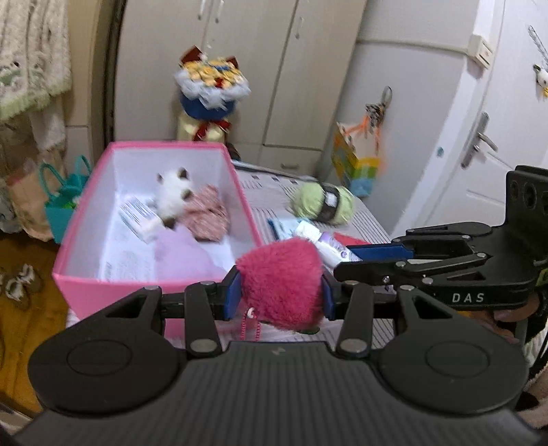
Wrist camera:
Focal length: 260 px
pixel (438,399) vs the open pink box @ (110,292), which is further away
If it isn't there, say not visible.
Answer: open pink box @ (110,292)
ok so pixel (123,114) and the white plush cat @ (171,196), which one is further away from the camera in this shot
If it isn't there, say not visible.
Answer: pixel (123,114)
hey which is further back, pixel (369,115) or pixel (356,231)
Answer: pixel (369,115)
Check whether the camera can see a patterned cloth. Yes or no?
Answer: Yes
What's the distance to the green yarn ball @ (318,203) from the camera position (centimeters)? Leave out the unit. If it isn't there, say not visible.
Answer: 47.1
